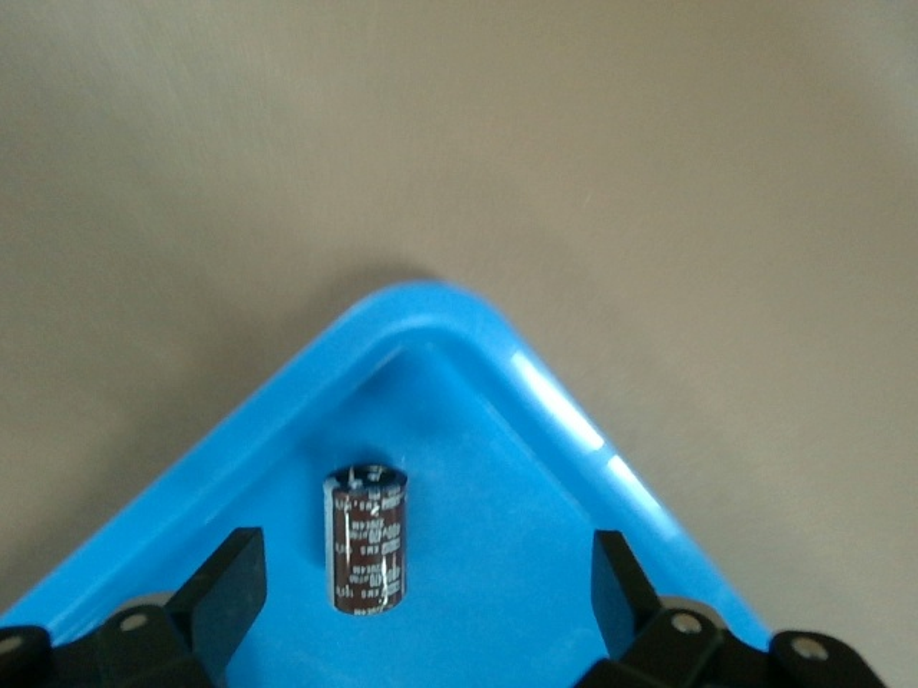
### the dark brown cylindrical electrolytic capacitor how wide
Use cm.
about 2.9cm

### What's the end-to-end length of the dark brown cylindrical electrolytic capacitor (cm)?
about 5.3cm

